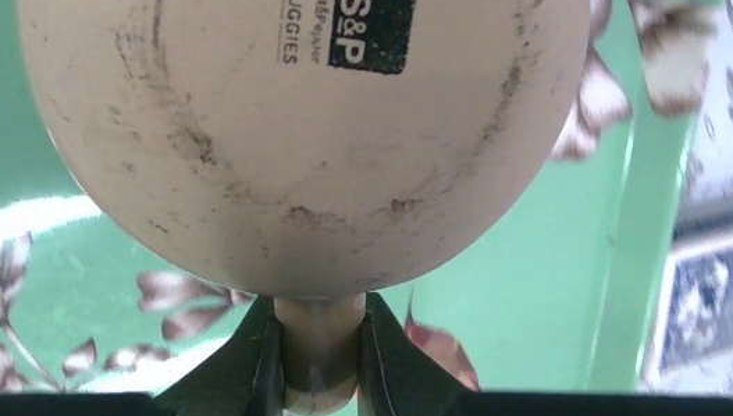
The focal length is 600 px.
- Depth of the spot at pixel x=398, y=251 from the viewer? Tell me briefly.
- About 93 mm from the camera.
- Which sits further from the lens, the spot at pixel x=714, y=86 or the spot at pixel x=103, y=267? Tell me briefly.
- The spot at pixel x=714, y=86, by depth.
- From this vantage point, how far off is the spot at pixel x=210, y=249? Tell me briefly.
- It's about 89 mm away.
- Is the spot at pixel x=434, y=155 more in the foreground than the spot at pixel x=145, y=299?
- Yes
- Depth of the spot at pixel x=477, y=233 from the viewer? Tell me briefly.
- Somewhere near 99 mm.
